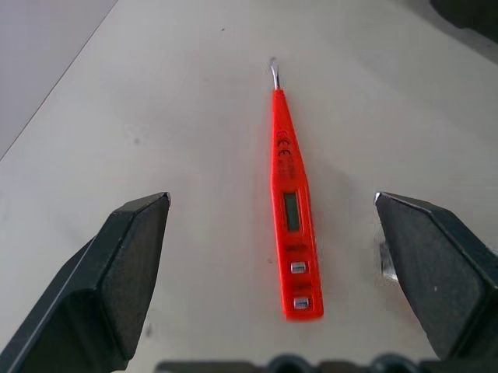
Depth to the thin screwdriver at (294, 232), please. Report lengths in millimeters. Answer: 126 mm.
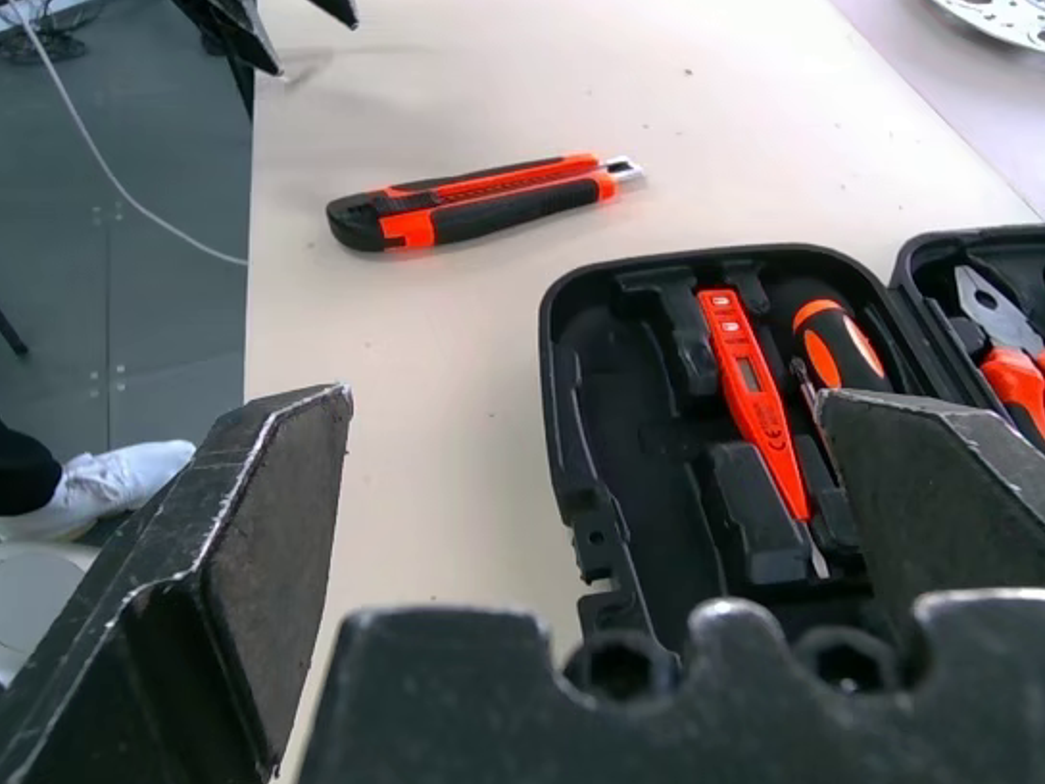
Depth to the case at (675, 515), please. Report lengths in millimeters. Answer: 257 mm.
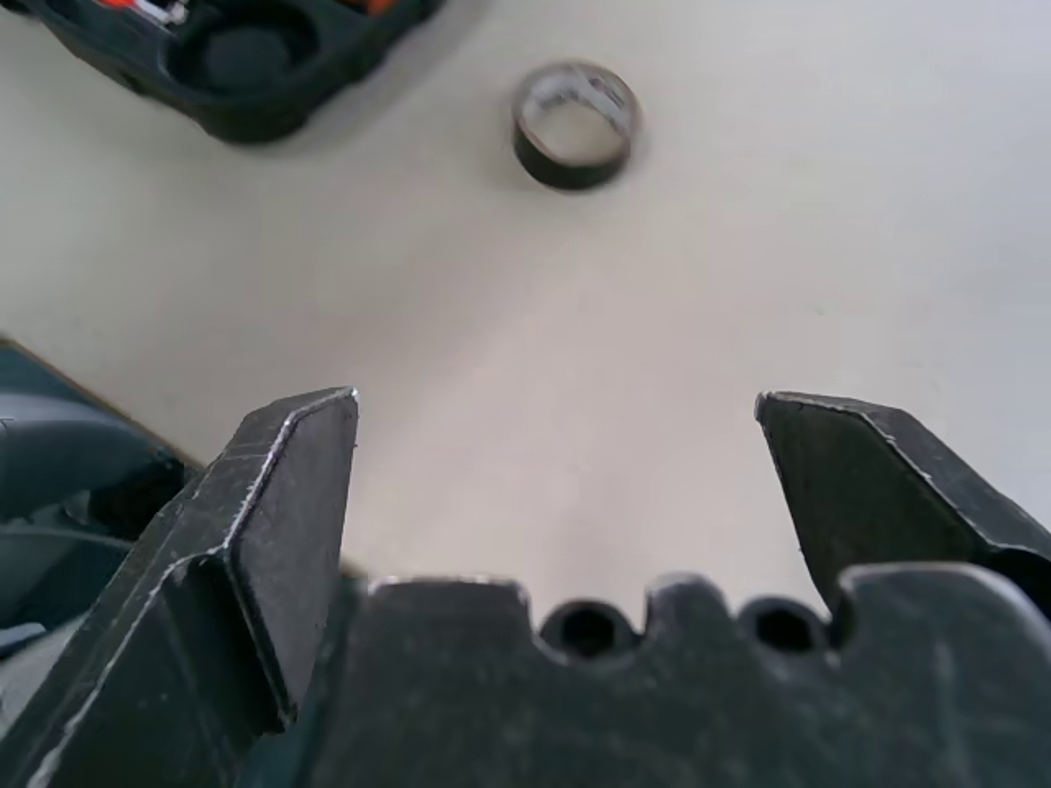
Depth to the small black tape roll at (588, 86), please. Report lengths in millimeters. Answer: 250 mm.
